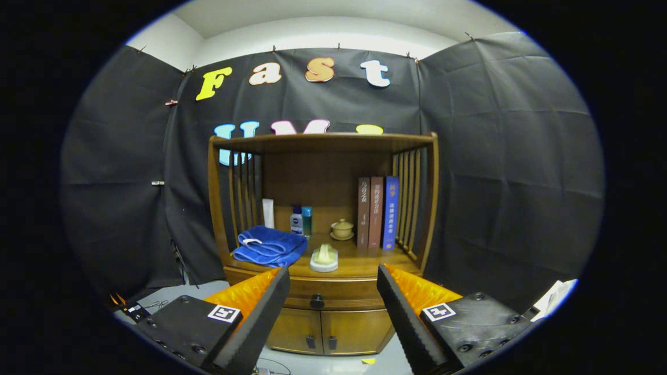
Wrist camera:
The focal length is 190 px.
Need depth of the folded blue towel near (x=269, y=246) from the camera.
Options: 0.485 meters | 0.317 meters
0.485 meters
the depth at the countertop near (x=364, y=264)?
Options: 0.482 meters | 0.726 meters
0.482 meters
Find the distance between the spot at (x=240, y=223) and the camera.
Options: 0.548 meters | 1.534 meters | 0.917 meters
0.548 meters
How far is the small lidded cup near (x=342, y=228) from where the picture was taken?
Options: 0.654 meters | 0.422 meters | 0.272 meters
0.654 meters
